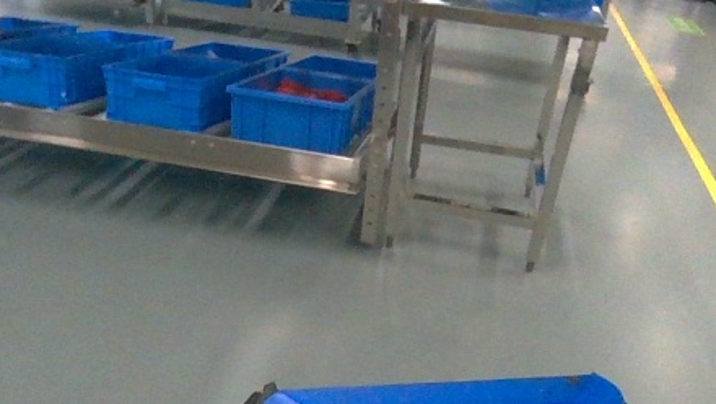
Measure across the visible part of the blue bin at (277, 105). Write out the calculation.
Actual size: about 37.0 cm
Edges: (232, 97), (360, 120)
Apparent size = sqrt((360 - 232)^2 + (120 - 97)^2) = 130 px
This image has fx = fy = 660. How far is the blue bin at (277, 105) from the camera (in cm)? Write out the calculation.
Depth = focal length * actual size / apparent size = 660 * 37.0 / 130 = 187.8 cm
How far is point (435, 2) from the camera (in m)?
1.782
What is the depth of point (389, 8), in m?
1.727
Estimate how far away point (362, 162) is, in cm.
192.4
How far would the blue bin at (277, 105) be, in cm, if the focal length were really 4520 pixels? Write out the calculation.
Depth = focal length * actual size / apparent size = 4520 * 37.0 / 130 = 1286.5 cm
